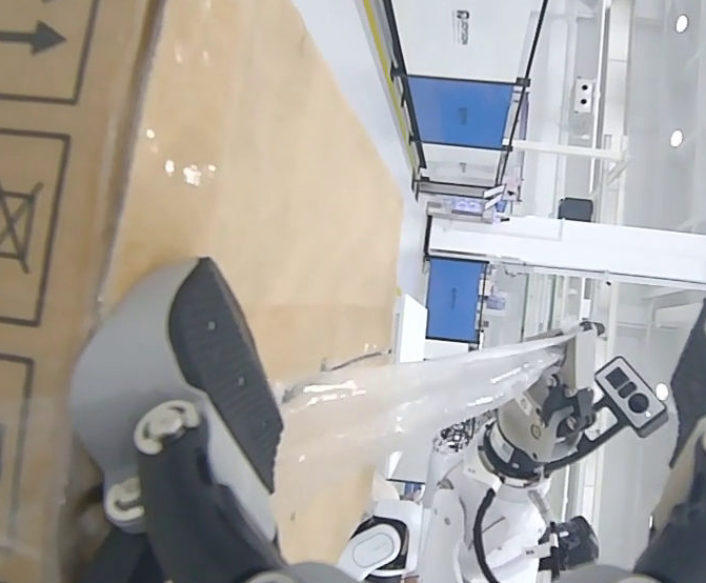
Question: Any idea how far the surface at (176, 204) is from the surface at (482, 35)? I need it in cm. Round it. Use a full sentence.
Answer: From the surface at (176, 204) to the surface at (482, 35) it is 402 centimetres.

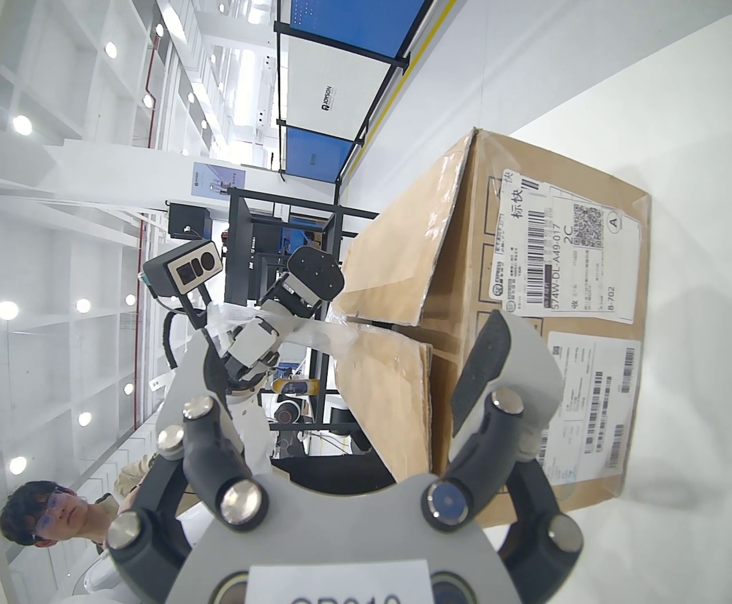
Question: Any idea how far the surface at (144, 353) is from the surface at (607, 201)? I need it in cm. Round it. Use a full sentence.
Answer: From the surface at (144, 353) to the surface at (607, 201) it is 568 centimetres.

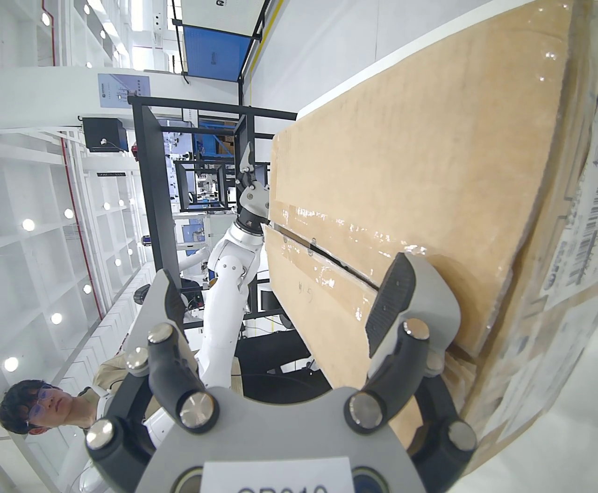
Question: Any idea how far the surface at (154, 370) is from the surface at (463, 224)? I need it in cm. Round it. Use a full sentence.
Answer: From the surface at (154, 370) to the surface at (463, 224) it is 12 centimetres.

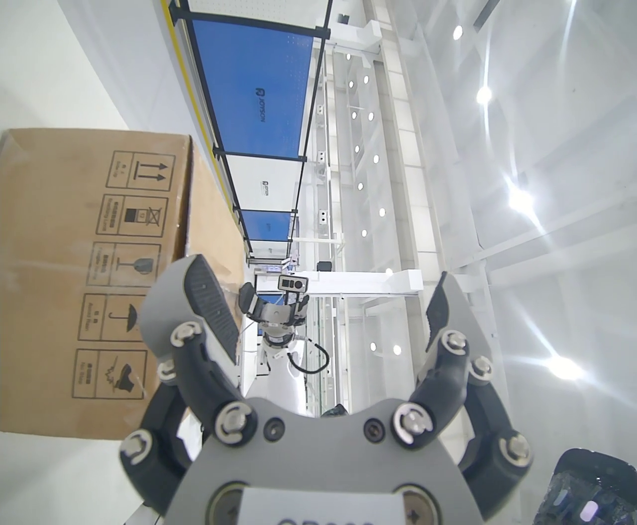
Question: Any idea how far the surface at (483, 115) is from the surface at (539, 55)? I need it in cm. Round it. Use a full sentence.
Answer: From the surface at (483, 115) to the surface at (539, 55) it is 114 centimetres.

